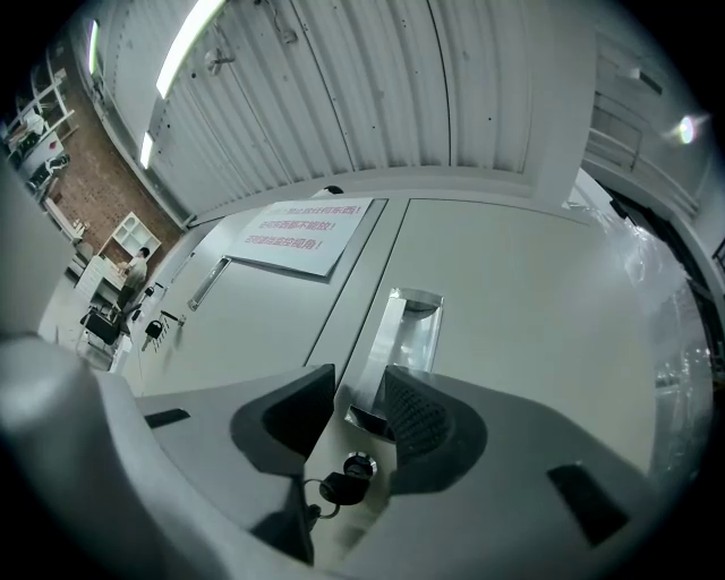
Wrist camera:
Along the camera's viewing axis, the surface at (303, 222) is 24.0 centimetres out.
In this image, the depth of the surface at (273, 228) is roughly 25.3 centimetres.
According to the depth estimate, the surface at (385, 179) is 104.6 centimetres from the camera.
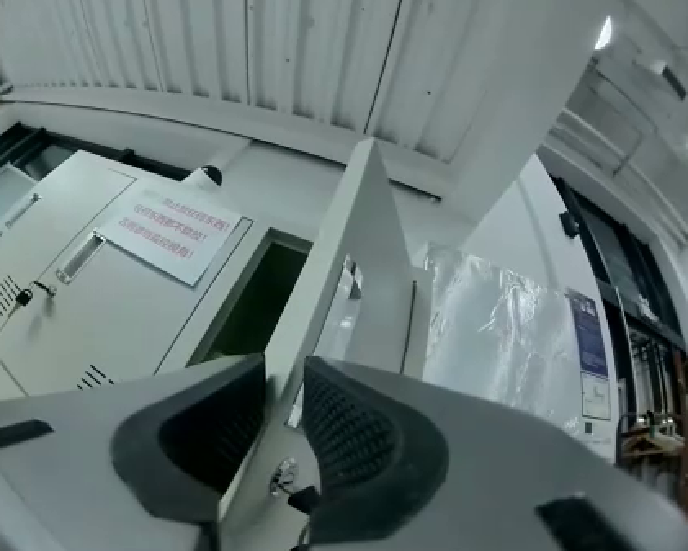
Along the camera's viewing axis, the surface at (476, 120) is 101.0 centimetres out.
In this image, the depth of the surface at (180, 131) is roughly 114.4 centimetres.
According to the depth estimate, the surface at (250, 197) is 102.7 centimetres from the camera.
